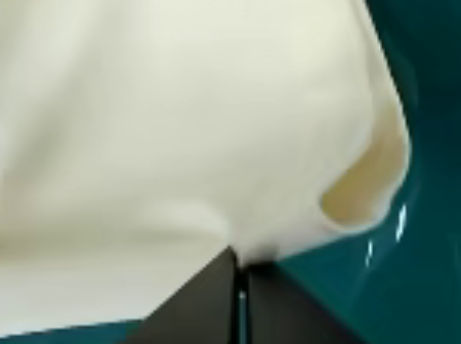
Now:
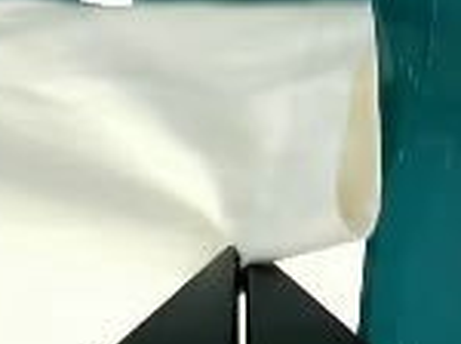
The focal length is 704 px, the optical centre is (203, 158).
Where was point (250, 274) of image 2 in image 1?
on the gripper
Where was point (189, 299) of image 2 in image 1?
on the gripper
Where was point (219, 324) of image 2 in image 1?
on the gripper
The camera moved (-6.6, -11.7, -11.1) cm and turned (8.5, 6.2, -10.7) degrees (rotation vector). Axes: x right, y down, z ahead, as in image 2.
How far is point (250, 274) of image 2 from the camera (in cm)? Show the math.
Match in image 1: it moves with the camera, so can't triangulate
Depth ≈ 14.7 cm
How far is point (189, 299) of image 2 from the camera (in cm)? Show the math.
Match in image 1: it moves with the camera, so can't triangulate
Depth ≈ 13.3 cm
